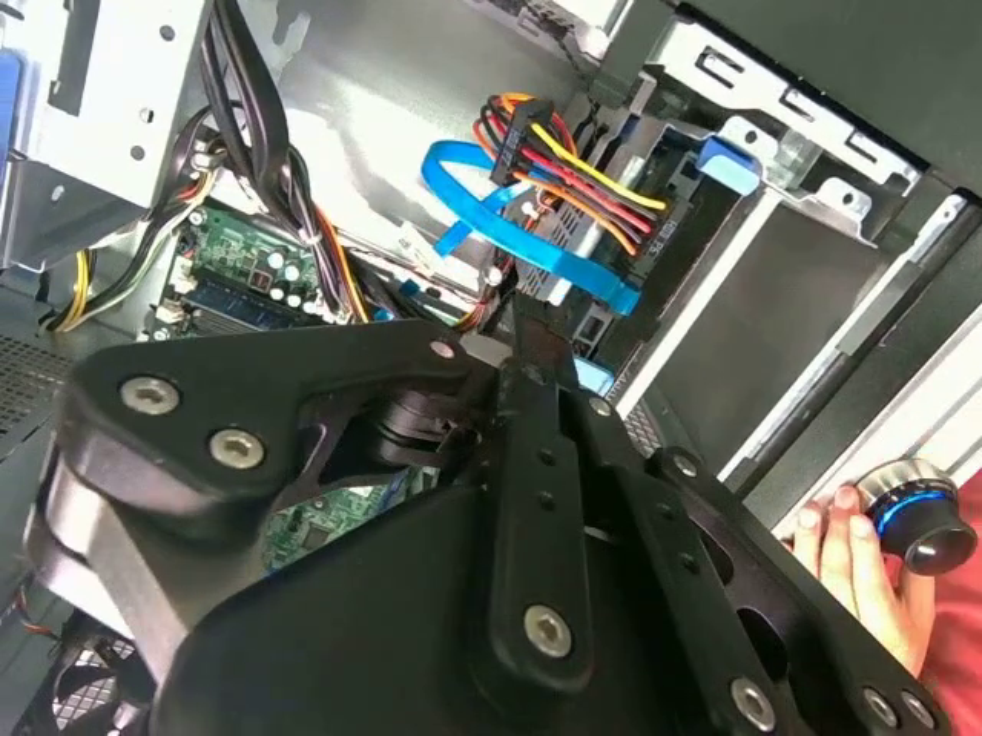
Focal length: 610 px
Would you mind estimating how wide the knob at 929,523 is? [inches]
2.1 inches
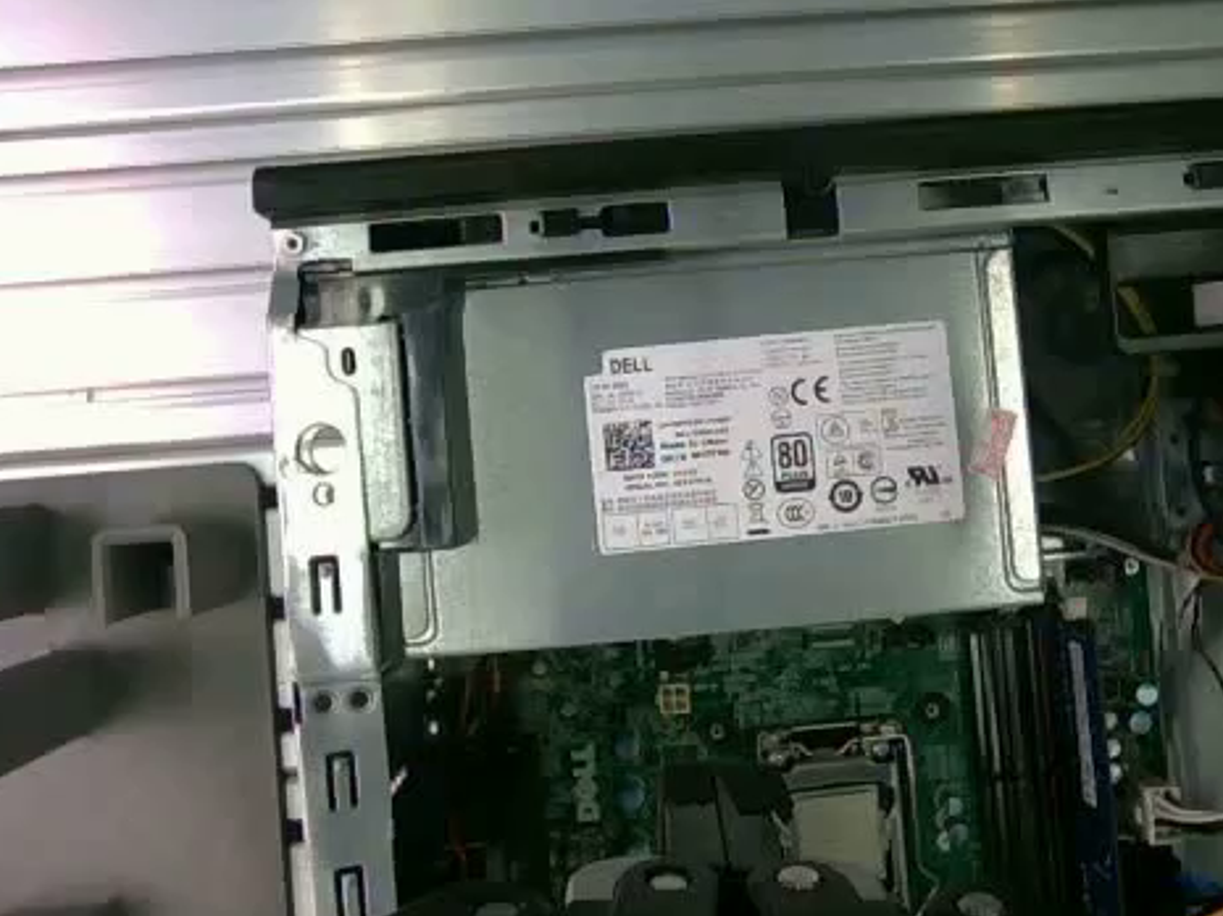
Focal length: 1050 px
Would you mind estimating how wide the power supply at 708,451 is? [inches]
3.1 inches
